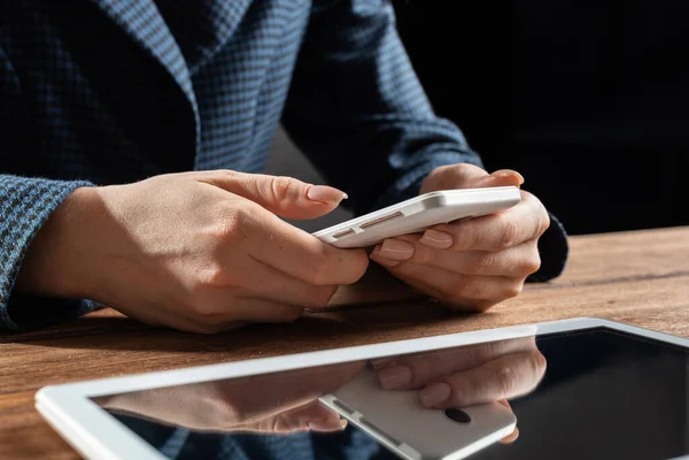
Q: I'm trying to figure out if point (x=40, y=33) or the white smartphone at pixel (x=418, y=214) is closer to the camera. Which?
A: The white smartphone at pixel (x=418, y=214)
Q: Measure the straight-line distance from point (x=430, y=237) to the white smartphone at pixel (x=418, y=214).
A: 0.070 m
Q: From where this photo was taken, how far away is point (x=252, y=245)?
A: 0.622 m
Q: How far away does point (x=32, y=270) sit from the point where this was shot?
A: 0.663 m
